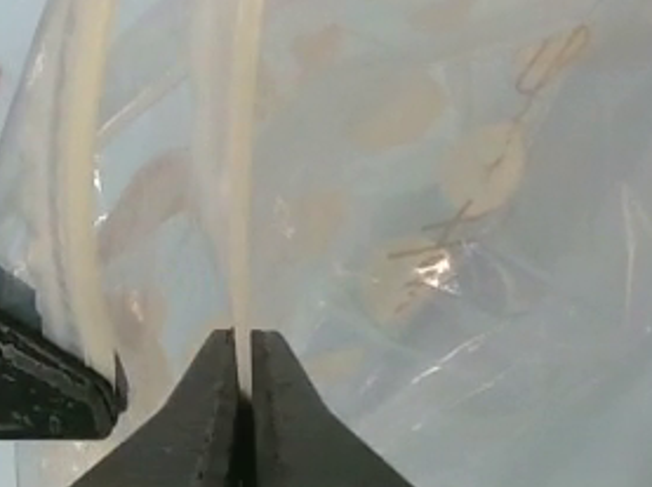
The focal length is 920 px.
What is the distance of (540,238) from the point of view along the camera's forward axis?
0.324 metres

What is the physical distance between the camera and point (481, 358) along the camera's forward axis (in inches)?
12.56

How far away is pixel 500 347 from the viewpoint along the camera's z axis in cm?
31.8

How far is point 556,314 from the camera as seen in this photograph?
1.030ft

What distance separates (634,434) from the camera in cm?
30.3

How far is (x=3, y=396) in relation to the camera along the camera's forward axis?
0.154 meters

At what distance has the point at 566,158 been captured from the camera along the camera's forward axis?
0.330 m

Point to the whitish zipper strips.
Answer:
(88, 48)
